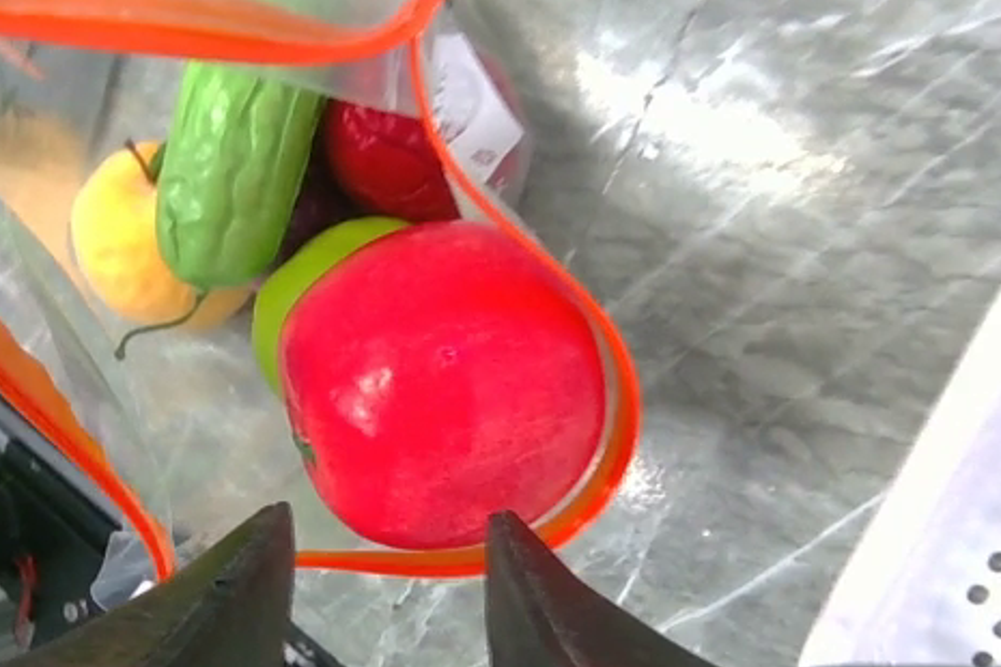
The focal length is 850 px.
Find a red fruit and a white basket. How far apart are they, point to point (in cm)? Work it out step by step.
Red fruit: at (438, 358), depth ~ 17.1 cm
White basket: at (965, 573), depth ~ 25.9 cm
Difference in the image plane ~ 17.6 cm
Depth difference = 25.9 - 17.1 = 8.8 cm
Distance = sqrt(difference in the image plane**2 + depth difference**2) = sqrt(17.6**2 + 8.8**2) = 19.7 cm
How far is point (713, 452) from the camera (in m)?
0.298
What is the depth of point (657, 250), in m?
0.300
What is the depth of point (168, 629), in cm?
9.1
